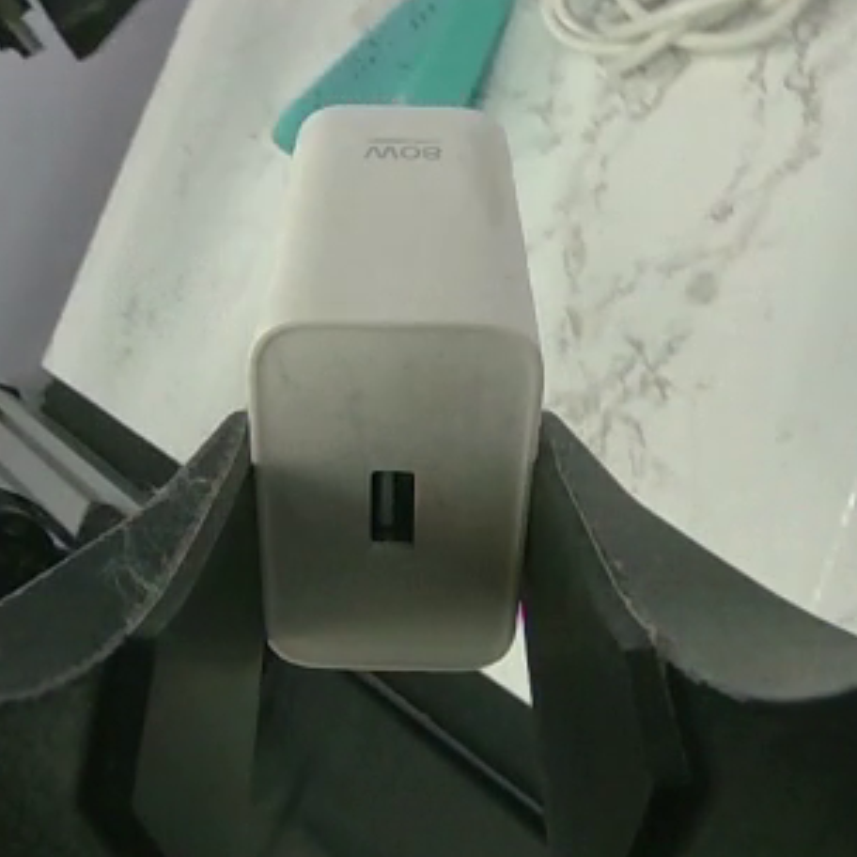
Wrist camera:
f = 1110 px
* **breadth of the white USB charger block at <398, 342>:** 1.2 inches
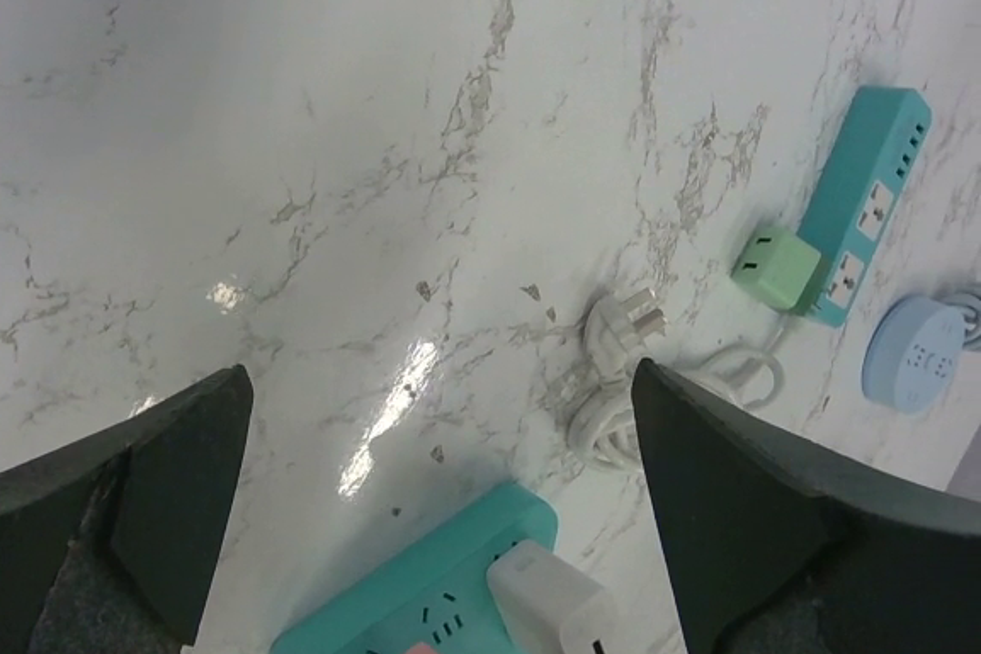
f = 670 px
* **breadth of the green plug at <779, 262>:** 1.6 inches
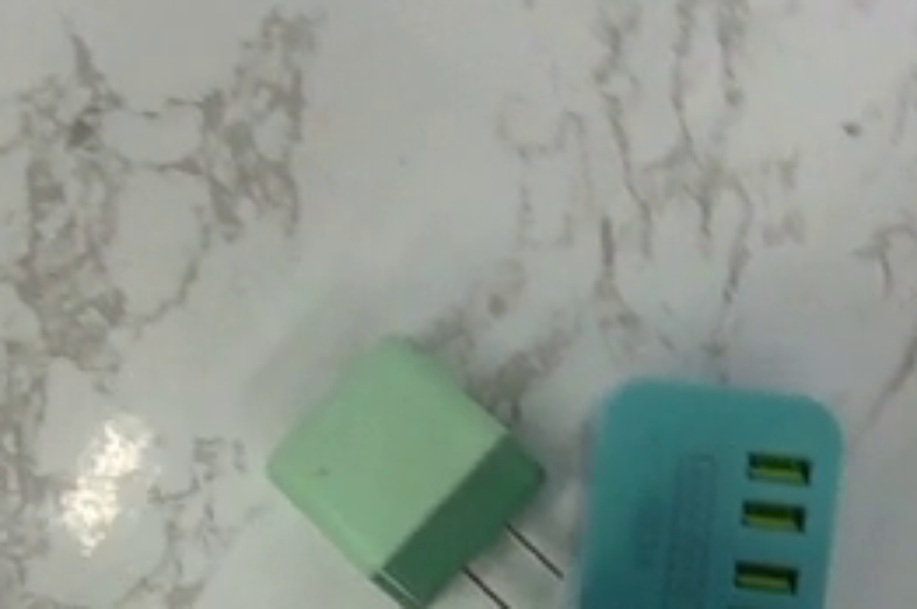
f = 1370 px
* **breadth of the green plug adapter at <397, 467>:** 1.7 inches
